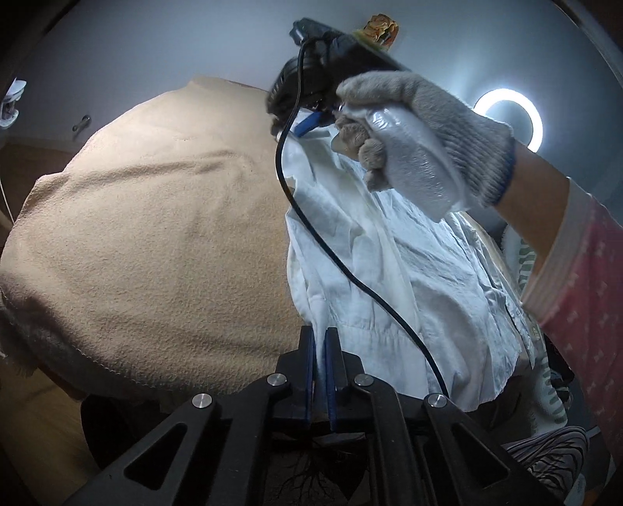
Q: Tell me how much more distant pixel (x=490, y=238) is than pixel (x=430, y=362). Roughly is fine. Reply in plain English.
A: Pixel (x=490, y=238) is 24 in farther back.
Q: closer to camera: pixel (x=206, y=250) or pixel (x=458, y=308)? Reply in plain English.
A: That would be pixel (x=206, y=250).
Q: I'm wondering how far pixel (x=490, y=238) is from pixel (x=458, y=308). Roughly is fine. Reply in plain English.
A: 31 in or so.
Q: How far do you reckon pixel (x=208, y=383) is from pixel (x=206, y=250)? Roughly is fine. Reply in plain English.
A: roughly 3 in
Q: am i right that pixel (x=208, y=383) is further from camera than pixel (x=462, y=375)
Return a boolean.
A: False
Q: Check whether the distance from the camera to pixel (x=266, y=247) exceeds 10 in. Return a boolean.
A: False
